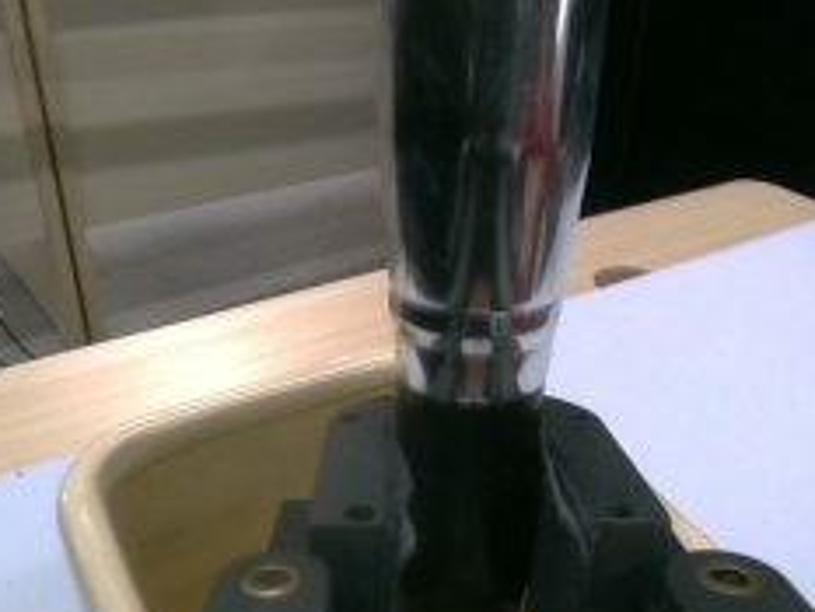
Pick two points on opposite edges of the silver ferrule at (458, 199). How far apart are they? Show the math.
Physical size ≈ 1.9 cm
Edge pixels: (386, 199), (578, 199)
Size in pixels = 578 - 386 = 192 px
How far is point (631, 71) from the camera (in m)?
1.336
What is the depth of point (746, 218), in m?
0.550
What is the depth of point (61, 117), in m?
1.228
